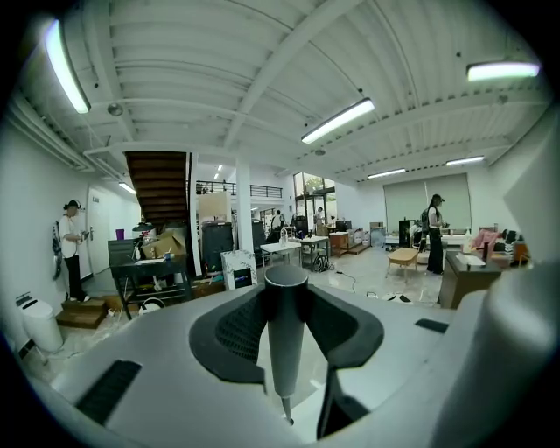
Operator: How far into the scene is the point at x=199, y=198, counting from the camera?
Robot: 3.52 m
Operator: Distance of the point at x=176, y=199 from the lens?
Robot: 2.82 m
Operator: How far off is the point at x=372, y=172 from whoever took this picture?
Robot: 4.11 m
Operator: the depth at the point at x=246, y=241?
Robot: 2.37 m
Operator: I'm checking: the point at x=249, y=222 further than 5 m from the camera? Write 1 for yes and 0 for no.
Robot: 0
